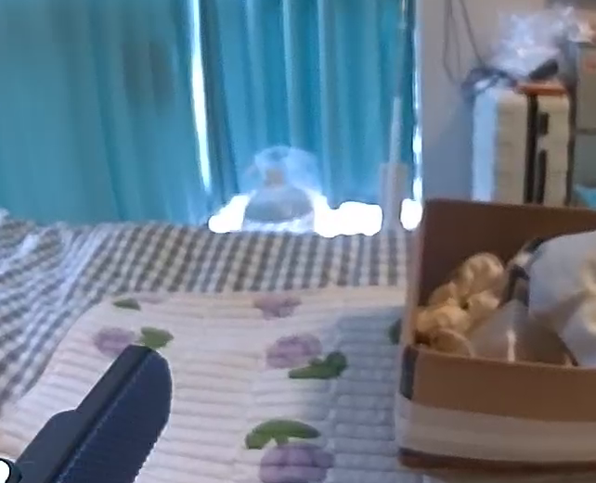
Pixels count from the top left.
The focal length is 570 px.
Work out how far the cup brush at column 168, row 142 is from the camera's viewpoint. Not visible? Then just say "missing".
missing
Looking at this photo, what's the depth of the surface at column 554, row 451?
About 0.32 metres.
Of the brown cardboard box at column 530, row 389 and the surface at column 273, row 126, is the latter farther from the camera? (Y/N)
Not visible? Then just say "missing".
Y.
